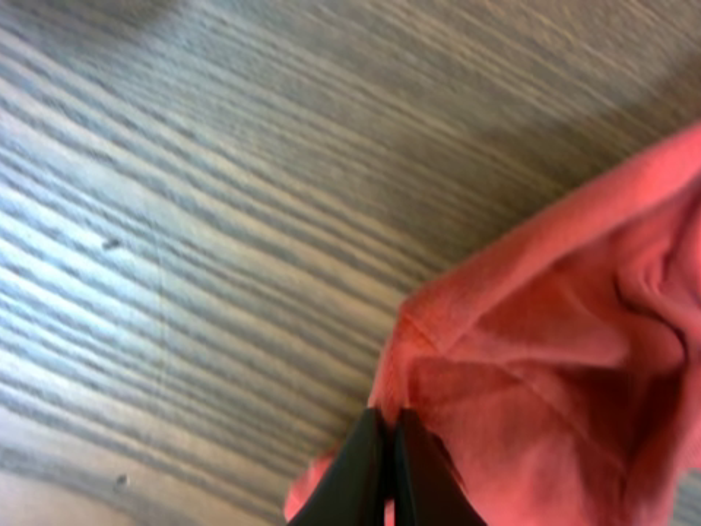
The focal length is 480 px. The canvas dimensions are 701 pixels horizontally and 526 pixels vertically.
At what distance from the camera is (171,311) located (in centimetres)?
14.3

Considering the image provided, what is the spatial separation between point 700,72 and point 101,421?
205mm

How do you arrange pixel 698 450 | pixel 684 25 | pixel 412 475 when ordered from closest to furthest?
pixel 412 475 → pixel 684 25 → pixel 698 450

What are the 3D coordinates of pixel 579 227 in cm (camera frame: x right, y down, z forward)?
(6.5, -1.0, 12.9)

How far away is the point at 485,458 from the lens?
0.153m

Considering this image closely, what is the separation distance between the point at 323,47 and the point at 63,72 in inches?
2.53

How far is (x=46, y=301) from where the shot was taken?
141 millimetres

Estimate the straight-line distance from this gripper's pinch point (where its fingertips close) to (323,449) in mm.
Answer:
72

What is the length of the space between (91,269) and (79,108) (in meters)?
0.043

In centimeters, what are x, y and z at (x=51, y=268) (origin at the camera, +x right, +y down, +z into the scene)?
(-8.2, 0.1, 13.8)

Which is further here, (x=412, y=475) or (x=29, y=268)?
(x=29, y=268)

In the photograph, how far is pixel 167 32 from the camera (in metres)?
0.120

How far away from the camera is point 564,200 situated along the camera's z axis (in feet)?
0.433

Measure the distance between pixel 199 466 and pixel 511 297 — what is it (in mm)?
115

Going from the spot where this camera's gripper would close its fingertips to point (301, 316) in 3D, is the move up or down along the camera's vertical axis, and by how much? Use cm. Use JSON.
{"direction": "up", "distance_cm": 1.8}

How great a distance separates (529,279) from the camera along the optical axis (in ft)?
0.444

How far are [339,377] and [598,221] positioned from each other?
0.091 meters

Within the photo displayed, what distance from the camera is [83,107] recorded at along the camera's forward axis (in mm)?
125

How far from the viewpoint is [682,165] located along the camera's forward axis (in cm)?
12.5

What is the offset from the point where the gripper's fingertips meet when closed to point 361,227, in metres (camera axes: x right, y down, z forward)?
(-0.004, -0.044, 0.041)

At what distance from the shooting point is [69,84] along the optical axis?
12.4cm

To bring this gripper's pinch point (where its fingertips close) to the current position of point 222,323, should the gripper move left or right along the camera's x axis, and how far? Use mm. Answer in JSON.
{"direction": "left", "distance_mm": 45}

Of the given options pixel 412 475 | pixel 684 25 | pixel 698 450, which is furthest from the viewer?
pixel 698 450

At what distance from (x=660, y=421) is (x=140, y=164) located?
177 millimetres

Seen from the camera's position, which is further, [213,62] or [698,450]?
[698,450]

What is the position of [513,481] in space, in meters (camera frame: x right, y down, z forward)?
(0.055, 0.074, 0.156)

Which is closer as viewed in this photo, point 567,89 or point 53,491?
point 567,89
